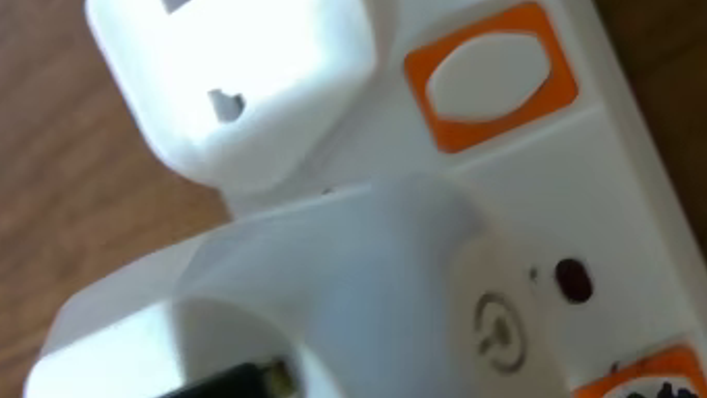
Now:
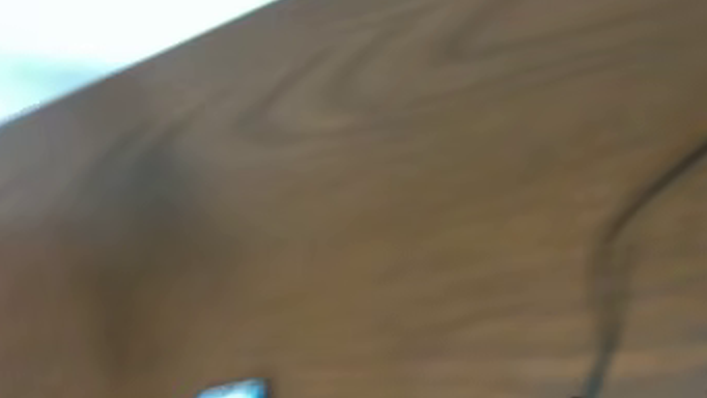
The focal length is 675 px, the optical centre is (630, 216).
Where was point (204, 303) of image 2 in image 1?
out of view
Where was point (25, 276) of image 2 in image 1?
out of view
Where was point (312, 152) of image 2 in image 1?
out of view
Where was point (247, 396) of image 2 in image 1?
out of view
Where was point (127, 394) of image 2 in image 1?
out of view
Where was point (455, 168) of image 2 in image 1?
out of view
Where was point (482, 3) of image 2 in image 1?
out of view
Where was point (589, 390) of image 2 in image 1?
out of view
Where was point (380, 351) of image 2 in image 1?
out of view
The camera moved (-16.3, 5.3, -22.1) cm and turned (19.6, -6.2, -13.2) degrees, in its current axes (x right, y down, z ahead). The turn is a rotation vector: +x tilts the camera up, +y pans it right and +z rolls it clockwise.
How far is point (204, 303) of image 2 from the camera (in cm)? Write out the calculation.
Same point in image 1: out of view, so can't triangulate
Depth ≈ 52.2 cm
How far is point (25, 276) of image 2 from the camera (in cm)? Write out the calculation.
Same point in image 1: out of view, so can't triangulate
Depth ≈ 61.6 cm
